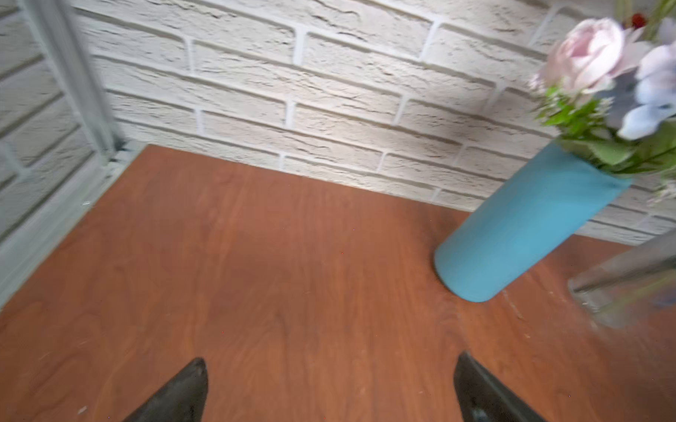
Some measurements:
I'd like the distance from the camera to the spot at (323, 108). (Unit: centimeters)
Roughly 41 centimeters from the viewpoint.

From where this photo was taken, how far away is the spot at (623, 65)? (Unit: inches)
8 inches.

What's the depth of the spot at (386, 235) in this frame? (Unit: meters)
I'd say 0.42 meters.

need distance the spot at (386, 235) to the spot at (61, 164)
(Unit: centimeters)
Estimated: 49 centimeters.

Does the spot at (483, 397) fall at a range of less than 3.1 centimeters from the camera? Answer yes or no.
no

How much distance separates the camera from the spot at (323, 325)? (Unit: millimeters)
Its depth is about 295 millimeters.

